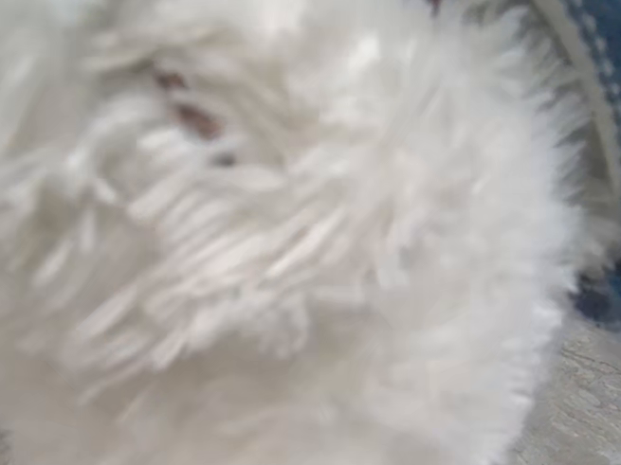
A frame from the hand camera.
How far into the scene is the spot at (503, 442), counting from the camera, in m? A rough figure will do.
Looks like 0.08 m.
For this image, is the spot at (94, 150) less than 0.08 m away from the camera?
yep
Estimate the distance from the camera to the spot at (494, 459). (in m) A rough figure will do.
It's 0.08 m away.
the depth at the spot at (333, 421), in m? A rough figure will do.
Roughly 0.06 m.
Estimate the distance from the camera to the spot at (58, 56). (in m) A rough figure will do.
0.06 m.
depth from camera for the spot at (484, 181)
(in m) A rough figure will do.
Its depth is about 0.07 m.
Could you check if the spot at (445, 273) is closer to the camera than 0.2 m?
yep
